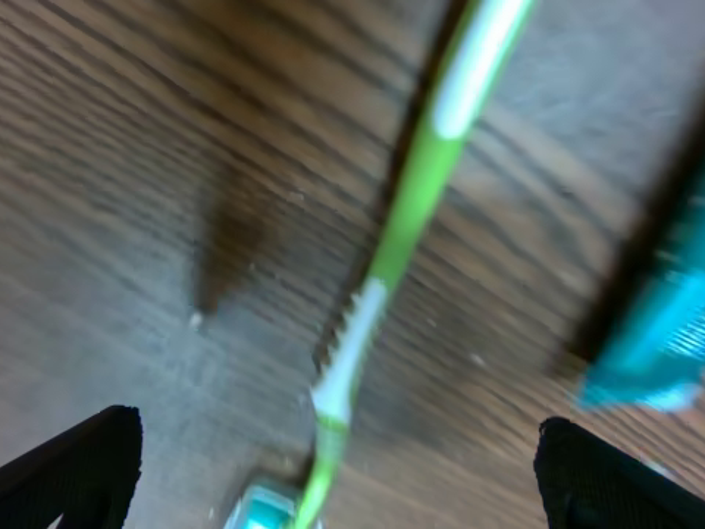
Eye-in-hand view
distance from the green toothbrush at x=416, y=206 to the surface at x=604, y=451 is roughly 5.2 cm
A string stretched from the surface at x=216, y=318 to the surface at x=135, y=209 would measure 3.1 cm.
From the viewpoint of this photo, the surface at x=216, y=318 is 11.2 cm away.
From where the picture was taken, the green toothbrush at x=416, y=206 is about 9.3 cm away.
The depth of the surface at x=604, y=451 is 7.6 cm.
